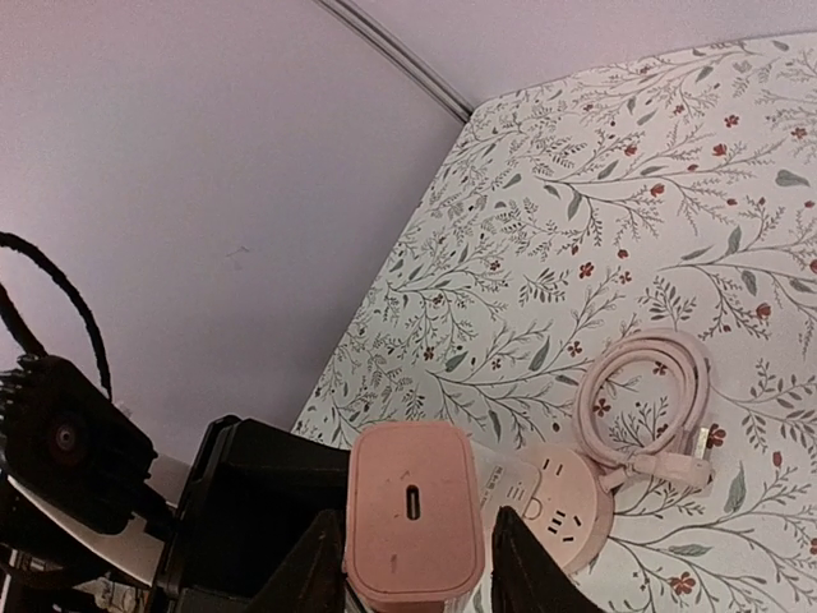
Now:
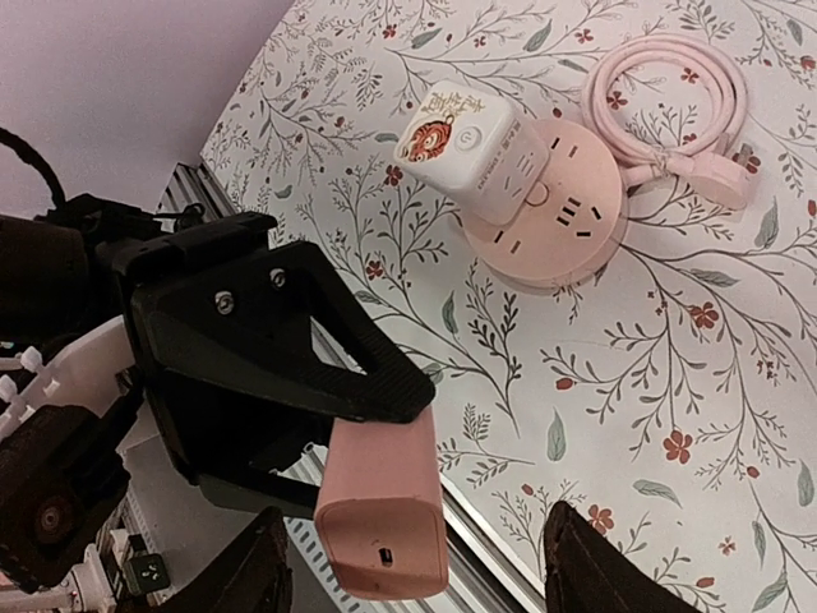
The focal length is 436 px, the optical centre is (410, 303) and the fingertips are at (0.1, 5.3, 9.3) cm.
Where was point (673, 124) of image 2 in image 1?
[648, 420]
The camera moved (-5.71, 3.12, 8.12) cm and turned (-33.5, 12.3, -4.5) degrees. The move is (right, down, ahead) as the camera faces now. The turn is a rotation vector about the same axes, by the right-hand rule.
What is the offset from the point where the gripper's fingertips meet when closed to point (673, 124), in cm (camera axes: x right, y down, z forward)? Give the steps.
In image 1: (648, 420)
Lens distortion: too large to triangulate
Depth by eye: about 21.9 cm
Right of the camera: about 16.2 cm
Down from the camera: about -11.0 cm
From the fingertips = (right, down, depth) - fingertips = (16.2, -11.0, 21.9) - (0.1, 5.3, 9.3) = (16.1, -16.3, 12.6) cm
Between the fingers? no
